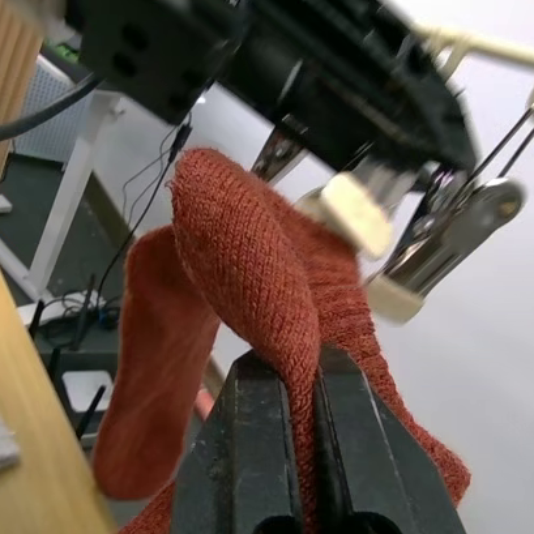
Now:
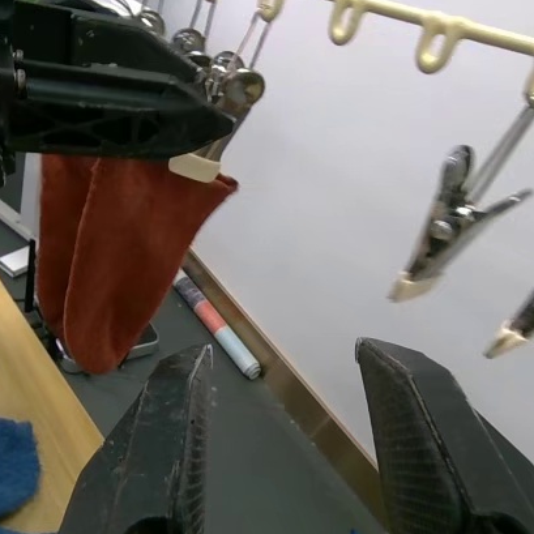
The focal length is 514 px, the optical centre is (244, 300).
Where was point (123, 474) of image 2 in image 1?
on the gripper
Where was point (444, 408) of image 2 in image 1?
on the gripper
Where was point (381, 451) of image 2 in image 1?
on the gripper
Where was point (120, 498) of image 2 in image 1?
on the gripper
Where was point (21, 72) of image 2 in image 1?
moved
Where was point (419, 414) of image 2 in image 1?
on the gripper
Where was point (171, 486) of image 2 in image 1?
on the gripper
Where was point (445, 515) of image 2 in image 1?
on the gripper
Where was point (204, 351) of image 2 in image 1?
on the gripper
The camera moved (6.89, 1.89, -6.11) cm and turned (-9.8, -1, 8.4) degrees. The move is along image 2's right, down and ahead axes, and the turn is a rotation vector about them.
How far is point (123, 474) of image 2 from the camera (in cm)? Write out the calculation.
Match in image 1: it moves with the camera, so can't triangulate
Depth by eye ≈ 6.5 cm
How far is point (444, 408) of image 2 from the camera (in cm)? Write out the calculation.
Match in image 1: it moves with the camera, so can't triangulate
Depth by eye ≈ 7.0 cm
